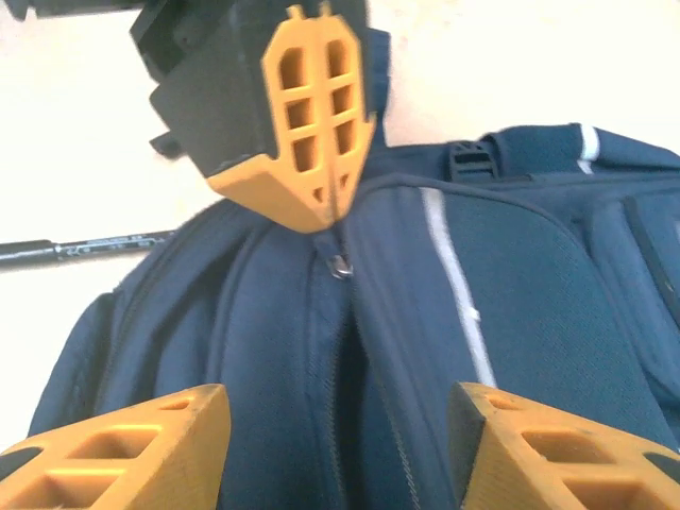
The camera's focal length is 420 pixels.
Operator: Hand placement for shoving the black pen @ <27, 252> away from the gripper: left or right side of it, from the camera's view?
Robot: right
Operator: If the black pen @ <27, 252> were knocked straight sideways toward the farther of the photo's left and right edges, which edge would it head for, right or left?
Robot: right
